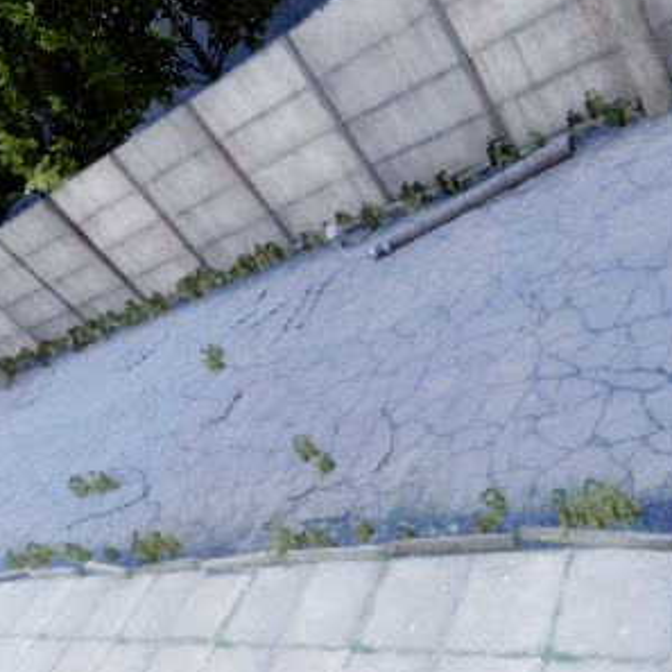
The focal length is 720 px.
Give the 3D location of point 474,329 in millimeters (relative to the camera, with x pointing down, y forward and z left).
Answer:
(-54, 9681, -1897)

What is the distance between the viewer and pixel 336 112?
15.3m

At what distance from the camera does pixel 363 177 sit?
16.0 metres

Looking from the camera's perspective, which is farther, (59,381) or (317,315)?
(59,381)

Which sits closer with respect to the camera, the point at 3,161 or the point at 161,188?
the point at 161,188

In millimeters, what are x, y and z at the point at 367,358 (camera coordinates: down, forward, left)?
(394, 10961, -532)

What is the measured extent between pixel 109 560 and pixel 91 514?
2.15 m

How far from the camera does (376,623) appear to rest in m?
6.44

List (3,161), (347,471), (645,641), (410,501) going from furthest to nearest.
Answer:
(3,161) → (347,471) → (410,501) → (645,641)

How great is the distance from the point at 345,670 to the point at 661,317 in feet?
15.8

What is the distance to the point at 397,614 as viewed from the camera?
6.37 meters

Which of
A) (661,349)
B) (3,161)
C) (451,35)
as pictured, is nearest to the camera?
(661,349)

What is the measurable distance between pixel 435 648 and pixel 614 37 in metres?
10.5

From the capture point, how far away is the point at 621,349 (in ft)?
24.2

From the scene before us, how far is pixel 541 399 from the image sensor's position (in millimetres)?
7551

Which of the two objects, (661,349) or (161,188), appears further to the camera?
(161,188)

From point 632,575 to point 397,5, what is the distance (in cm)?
1124

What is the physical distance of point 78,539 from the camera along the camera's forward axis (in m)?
12.2

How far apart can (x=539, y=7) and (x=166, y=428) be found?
9.67 metres

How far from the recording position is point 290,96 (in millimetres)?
15555

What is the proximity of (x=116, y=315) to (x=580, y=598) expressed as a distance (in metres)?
19.9

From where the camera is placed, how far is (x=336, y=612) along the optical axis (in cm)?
687

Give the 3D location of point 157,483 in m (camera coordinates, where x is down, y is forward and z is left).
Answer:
(2.45, 12.08, 2.80)
